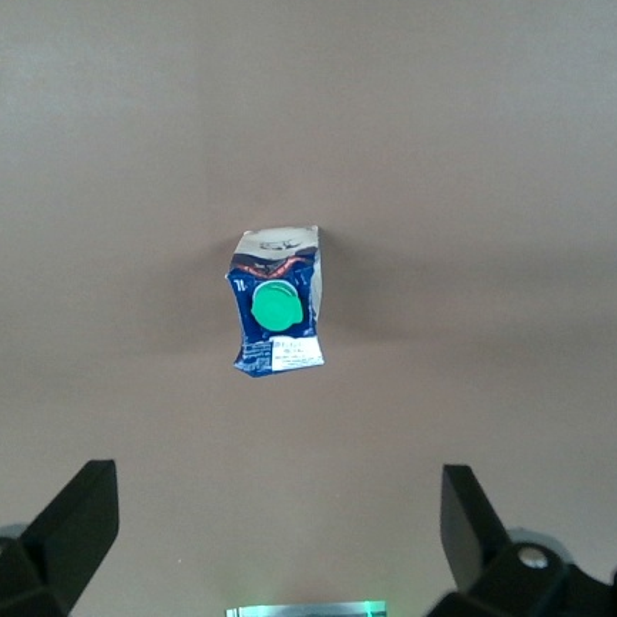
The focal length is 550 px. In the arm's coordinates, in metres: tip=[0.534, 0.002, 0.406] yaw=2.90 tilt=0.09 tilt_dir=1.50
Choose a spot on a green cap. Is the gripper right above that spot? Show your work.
Green cap: pixel (275, 307)
Going straight down, the gripper lands at: (296, 302)
Error right in the picture ≈ -0.015 m
Error up in the picture ≈ -0.004 m
Picture right, in the arm's axes = (cos(yaw), sin(yaw)) = (cos(2.90), sin(2.90)) = (-0.971, 0.239)
Picture up, in the arm's axes = (-sin(yaw), cos(yaw)) = (-0.239, -0.971)
Move = error right × picture right + error up × picture up = -0.015 × (-0.971, 0.239) + (-0.004) × (-0.239, -0.971) = (0.016, 0.000) m
Goal = tip + move = (0.534, 0.002) + (0.016, 0.000) = (0.550, 0.002) m
Length of the move = √(0.016² + 0.000²) = 0.016 m
Lined up (within 0.02 m)? 0.016 < 0.02, so yes
